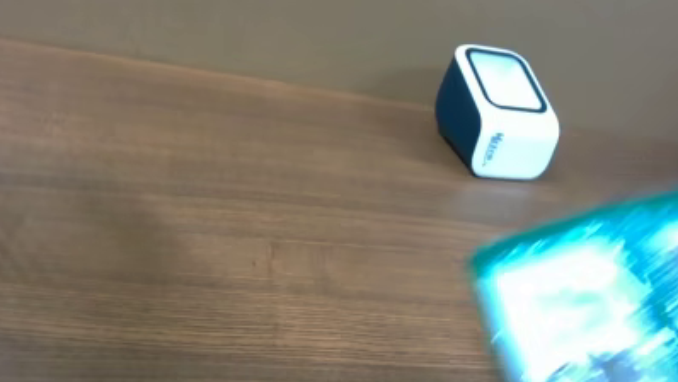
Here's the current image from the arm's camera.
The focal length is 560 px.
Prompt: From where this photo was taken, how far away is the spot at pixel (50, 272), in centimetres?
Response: 30.9

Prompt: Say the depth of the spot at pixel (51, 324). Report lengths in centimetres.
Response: 27.9

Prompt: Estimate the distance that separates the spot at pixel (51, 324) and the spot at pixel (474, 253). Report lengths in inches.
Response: 12.0

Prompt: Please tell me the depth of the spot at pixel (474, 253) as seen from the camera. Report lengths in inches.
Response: 17.3

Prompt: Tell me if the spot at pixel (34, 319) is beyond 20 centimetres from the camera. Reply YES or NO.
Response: YES

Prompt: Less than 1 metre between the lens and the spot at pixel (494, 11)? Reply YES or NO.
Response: YES

